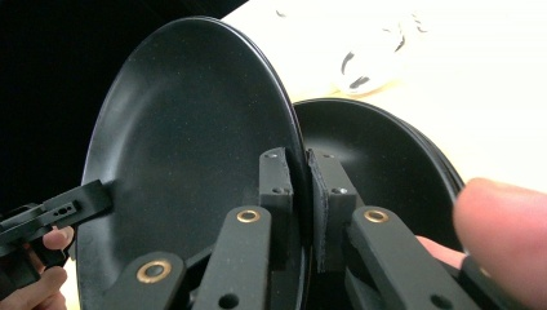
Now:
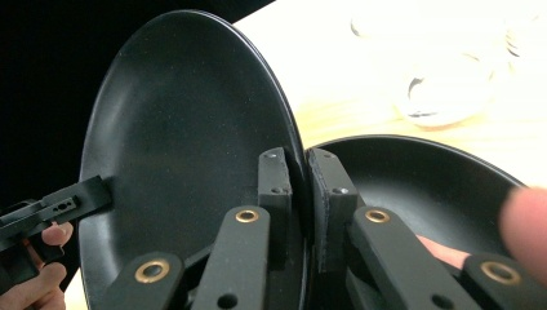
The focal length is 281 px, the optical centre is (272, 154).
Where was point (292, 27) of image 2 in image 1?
[256, 26]
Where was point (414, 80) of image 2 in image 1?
[348, 55]
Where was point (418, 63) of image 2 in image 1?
[353, 44]
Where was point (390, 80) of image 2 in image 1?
[331, 61]
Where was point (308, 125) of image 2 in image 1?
hidden
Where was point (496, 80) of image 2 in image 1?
[409, 50]
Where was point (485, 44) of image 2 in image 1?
[404, 21]
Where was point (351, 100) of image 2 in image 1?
[299, 81]
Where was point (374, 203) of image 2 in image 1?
hidden
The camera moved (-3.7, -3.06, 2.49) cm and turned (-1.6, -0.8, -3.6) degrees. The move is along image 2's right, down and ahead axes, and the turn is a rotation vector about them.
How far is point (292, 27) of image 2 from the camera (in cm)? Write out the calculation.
In image 1: (256, 26)
Lens distortion: small
Without the rotation = (256, 26) rotated by (1.6, 0.8, 3.6) degrees = (268, 16)
Disparity in x = 268 - 292 = -24 px
Pixels from centre = 268 - 272 = -4 px
Depth = (focal length × move right - pixels from centre × move ahead) / disparity = (281 × (-3.7) - (-4) × 2.49) / (-24) = (-1039.7 - (-9.96)) / (-24) = -1029.74 / (-24) = 42.9 cm
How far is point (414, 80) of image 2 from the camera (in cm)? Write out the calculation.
In image 1: (348, 55)
Lens distortion: small
Without the rotation = (348, 55) rotated by (1.6, 0.8, 3.6) degrees = (359, 51)
Disparity in x = 359 - 414 = -55 px
Pixels from centre = 359 - 272 = 87 px
Depth = (focal length × move right - pixels from centre × move ahead) / disparity = (281 × (-3.7) - 87 × 2.49) / (-55) = (-1039.7 - 216.63) / (-55) = -1256.33 / (-55) = 22.8 cm
